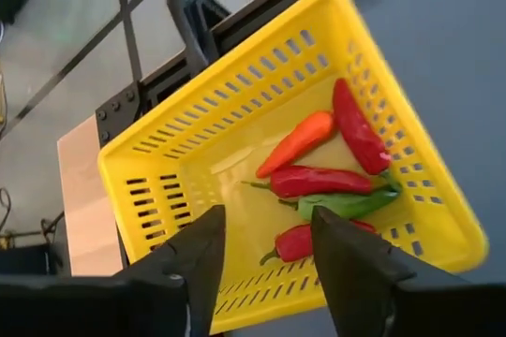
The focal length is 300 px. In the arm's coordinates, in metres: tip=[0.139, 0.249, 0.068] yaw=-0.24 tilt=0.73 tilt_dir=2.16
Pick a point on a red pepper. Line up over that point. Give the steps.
Red pepper: at (298, 181)
Where the gripper would land: (329, 218)
Error right in the image ≈ -0.014 m
Error up in the image ≈ 0.021 m
Image right, in the arm's axes = (cos(yaw), sin(yaw)) = (cos(-0.24), sin(-0.24)) = (0.971, -0.238)
Image up, in the arm's axes = (-sin(yaw), cos(yaw)) = (0.238, 0.971)
Move = error right × image right + error up × image up = -0.014 × (0.971, -0.238) + 0.021 × (0.238, 0.971) = (-0.009, 0.024) m
Goal = tip + move = (0.139, 0.249) + (-0.009, 0.024) = (0.130, 0.273) m
Distance to move = √((-0.009)² + 0.024²) = 0.026 m
Lined up before the move (within 0.02 m)? 0.026 ≥ 0.02, so no
